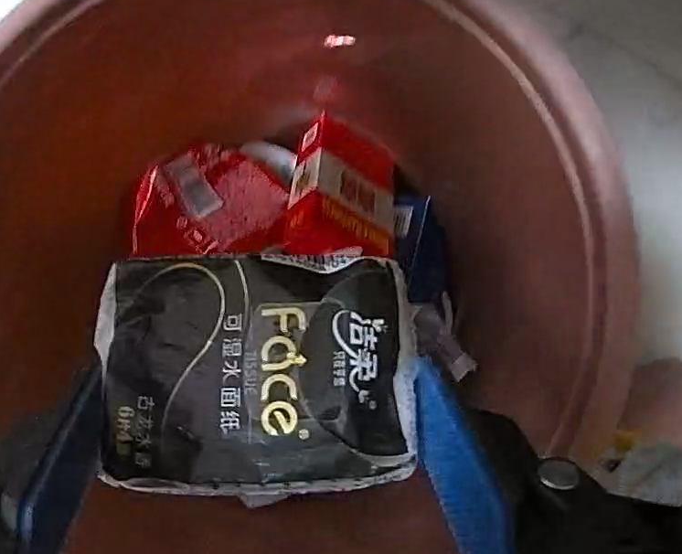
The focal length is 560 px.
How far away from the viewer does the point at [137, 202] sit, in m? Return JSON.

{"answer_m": 0.300}

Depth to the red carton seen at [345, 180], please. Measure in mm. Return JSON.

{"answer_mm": 306}

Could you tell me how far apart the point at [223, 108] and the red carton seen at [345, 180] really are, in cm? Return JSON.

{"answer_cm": 8.5}

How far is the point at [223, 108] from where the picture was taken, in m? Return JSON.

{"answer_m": 0.315}

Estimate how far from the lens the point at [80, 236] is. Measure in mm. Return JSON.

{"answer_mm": 280}

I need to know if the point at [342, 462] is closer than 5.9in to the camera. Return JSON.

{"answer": true}

